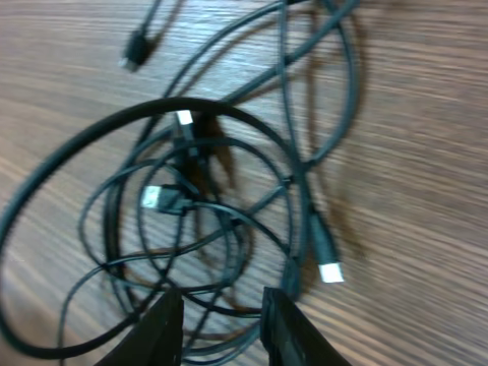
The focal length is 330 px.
Along the tool axis, the plug at (165, 198) sits beyond the tool tip by 0.080 meters.
Taken left-right from the claw, the plug at (165, 198) is located 0.032 meters left.
